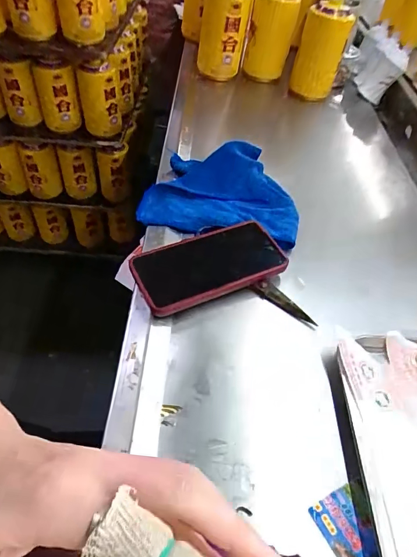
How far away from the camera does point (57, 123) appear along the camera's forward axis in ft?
3.089

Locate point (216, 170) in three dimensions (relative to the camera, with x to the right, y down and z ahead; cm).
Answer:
(1.2, -15.4, 56.1)

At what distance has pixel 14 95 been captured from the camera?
0.914 m

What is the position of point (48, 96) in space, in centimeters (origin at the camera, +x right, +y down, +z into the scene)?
(-36.6, -41.6, 89.7)

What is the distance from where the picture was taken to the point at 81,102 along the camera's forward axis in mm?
950

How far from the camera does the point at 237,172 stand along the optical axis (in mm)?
561

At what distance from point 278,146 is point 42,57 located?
2.105ft

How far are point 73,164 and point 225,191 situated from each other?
64.3 cm

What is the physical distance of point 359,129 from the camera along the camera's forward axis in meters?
1.012

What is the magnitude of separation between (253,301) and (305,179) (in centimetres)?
90.2

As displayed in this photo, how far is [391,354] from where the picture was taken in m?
0.394

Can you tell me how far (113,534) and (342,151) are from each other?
111.6 cm

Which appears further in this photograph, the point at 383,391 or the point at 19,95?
the point at 19,95

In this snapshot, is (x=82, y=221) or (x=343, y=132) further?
(x=82, y=221)

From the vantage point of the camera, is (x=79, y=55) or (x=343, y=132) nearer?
(x=79, y=55)

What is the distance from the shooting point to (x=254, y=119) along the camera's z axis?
1033mm

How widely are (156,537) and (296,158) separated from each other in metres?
1.170

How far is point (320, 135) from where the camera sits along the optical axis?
107.7 cm

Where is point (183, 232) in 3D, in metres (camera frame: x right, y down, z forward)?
(-0.032, -0.058, 0.496)

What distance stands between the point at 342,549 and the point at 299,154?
3.536 feet

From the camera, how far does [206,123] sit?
1.064 metres

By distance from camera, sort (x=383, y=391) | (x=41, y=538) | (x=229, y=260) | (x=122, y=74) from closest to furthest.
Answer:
1. (x=41, y=538)
2. (x=383, y=391)
3. (x=229, y=260)
4. (x=122, y=74)

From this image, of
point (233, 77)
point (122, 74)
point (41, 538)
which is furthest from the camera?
point (122, 74)
